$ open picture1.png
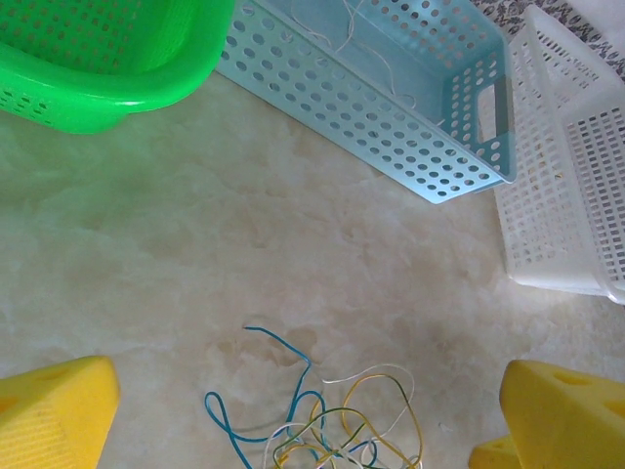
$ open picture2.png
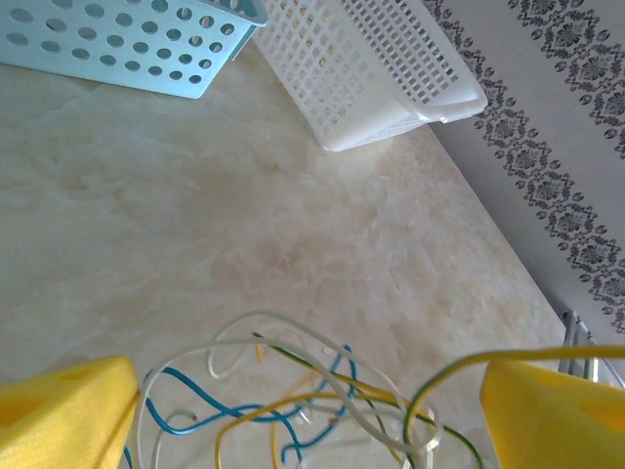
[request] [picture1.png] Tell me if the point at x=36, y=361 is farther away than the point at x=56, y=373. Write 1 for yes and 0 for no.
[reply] 1
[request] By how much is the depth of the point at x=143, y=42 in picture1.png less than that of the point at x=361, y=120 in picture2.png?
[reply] 6.0 centimetres
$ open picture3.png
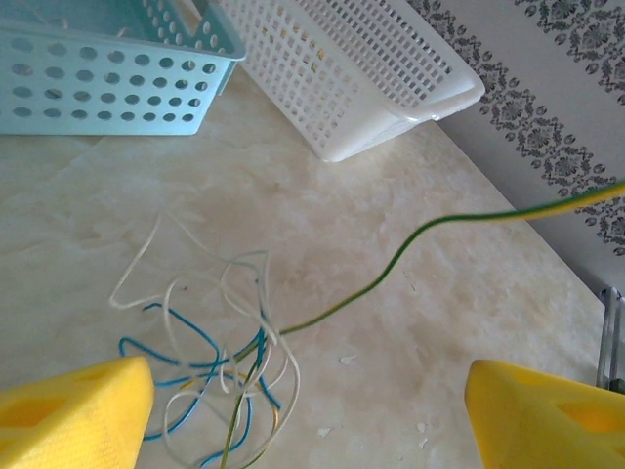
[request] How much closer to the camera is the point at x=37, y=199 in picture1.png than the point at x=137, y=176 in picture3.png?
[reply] 5.2 centimetres
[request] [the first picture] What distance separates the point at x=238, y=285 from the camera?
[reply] 26.5 centimetres
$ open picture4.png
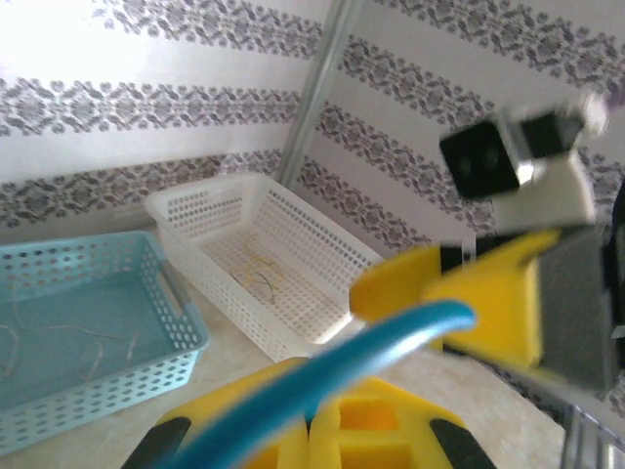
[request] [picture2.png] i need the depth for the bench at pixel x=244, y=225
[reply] 27.0 centimetres
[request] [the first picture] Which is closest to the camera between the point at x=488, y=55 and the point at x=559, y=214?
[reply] the point at x=559, y=214
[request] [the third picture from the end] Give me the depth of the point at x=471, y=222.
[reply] 53.3 centimetres
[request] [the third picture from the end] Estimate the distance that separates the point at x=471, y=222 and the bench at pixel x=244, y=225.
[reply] 37.9 centimetres
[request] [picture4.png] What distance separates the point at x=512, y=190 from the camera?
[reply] 19.1 centimetres
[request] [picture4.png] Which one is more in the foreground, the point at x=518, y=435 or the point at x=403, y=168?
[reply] the point at x=518, y=435
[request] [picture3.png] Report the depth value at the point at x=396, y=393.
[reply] 27.7 centimetres
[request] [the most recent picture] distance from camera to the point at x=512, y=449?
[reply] 54.9 centimetres
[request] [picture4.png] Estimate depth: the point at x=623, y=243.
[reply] 14.4 centimetres
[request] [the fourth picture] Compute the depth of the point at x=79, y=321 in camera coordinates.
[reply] 47.6 centimetres
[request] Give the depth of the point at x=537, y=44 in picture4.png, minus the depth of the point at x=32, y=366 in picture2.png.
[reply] 40.9 centimetres
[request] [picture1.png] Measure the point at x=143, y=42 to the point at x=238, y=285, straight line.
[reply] 18.4 centimetres
